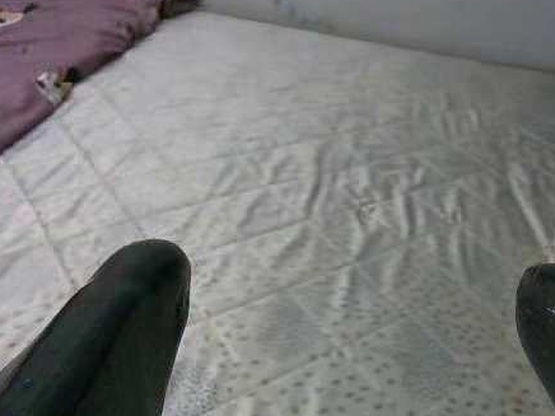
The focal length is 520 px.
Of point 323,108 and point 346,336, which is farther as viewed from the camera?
point 323,108

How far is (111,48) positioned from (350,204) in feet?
2.03

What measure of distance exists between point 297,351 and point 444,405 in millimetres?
151

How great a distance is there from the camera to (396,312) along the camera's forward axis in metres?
0.56

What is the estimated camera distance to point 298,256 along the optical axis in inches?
24.53

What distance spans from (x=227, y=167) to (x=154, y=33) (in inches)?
22.05

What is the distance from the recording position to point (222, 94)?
96.8 cm

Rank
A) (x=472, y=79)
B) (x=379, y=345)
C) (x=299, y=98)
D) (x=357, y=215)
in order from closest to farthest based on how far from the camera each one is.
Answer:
(x=379, y=345), (x=357, y=215), (x=299, y=98), (x=472, y=79)

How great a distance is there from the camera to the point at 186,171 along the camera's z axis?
75.7 cm

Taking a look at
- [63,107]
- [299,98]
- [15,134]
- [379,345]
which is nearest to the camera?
[379,345]

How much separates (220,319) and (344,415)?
0.530 ft

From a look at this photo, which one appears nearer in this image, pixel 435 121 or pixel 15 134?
pixel 15 134

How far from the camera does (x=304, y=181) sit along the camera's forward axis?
2.484 ft

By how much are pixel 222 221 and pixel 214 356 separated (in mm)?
213

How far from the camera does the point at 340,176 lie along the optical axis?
0.78 metres

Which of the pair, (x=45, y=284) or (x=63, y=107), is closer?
(x=45, y=284)

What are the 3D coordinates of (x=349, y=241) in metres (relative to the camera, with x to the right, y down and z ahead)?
(0.093, 0.043, 0.656)

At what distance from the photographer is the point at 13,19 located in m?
1.08

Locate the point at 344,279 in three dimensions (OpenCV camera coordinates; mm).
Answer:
(79, 84, 597)

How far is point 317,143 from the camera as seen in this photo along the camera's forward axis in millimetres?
854

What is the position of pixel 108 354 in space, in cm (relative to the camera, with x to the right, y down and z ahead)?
(-2.2, 1.9, 6.7)

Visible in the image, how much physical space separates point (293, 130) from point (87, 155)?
32.3cm

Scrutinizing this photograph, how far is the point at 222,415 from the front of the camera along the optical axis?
1.461ft
